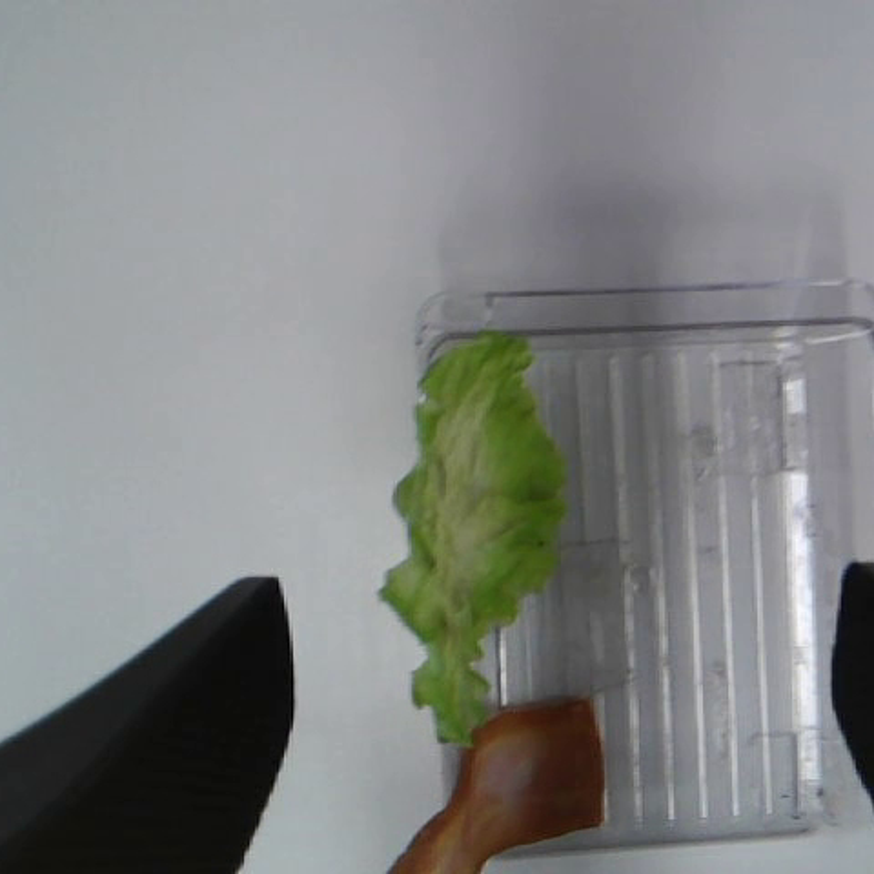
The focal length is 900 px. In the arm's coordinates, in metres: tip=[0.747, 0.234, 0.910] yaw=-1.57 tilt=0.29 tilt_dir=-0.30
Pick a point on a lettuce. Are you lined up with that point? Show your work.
Lettuce: at (481, 505)
Where the gripper would land: (500, 455)
Error right in the image ≈ -0.006 m
Error up in the image ≈ -0.015 m
Image right, in the arm's axes = (cos(yaw), sin(yaw)) = (cos(-1.57), sin(-1.57)) = (0.001, -1.000)
Image up, in the arm's axes = (-sin(yaw), cos(yaw)) = (1.000, 0.001)
Move = error right × image right + error up × image up = -0.006 × (0.001, -1.000) + (-0.015) × (1.000, 0.001) = (-0.015, 0.006) m
New position = tip + move = (0.747, 0.234) + (-0.015, 0.006) = (0.732, 0.240) m
Length of the move = √((-0.015)² + 0.006²) = 0.016 m
Lined up (within 0.02 m)? 0.016 < 0.02, so yes
